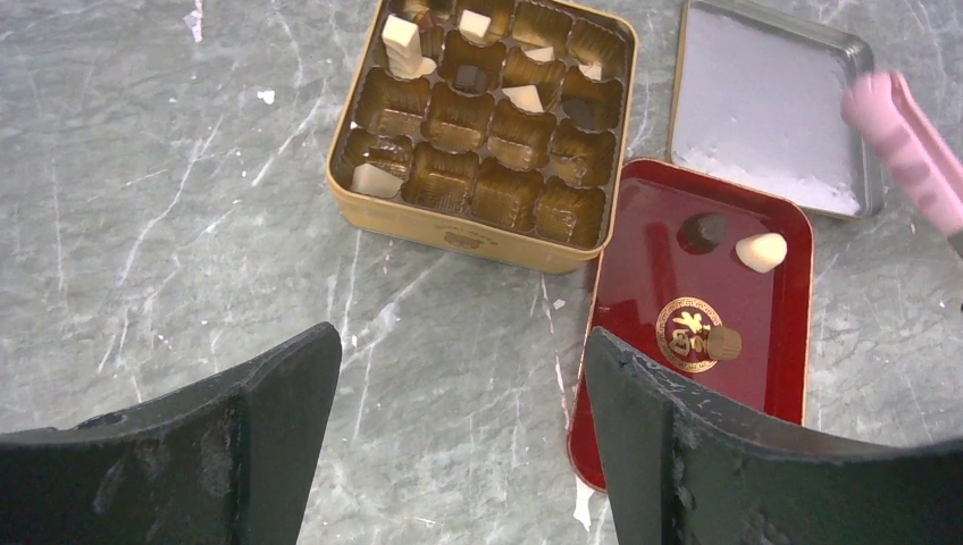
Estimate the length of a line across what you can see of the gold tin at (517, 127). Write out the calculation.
True size ≈ 18.2 cm
Edge pixels: (350, 89), (623, 152)
Size in the image = √((623 - 350)² + (152 - 89)²) = 280 px
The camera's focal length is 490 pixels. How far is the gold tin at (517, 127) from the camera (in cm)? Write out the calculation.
Distance from the camera = focal length × true size / size in the image = 490 × 18.2 / 280 = 31.9 cm
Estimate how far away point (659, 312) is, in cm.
36.3
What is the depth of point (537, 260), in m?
0.335
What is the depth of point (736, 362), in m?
0.363
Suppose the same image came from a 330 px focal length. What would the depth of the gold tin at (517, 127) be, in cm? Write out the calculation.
Distance from the camera = focal length × true size / size in the image = 330 × 18.2 / 280 = 21.4 cm
